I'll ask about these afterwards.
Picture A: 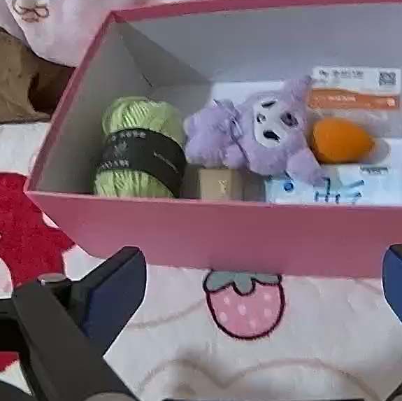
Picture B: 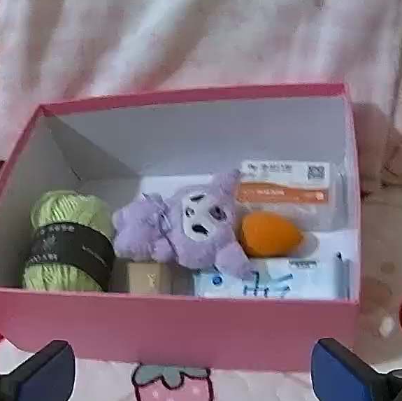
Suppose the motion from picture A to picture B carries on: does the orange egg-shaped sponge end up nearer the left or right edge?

left

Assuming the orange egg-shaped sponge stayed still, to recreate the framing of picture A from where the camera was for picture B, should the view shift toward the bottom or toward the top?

toward the bottom

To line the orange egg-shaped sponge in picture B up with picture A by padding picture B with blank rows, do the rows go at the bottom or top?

bottom

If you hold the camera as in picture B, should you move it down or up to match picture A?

down

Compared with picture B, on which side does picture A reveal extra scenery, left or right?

left

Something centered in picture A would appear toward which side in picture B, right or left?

left

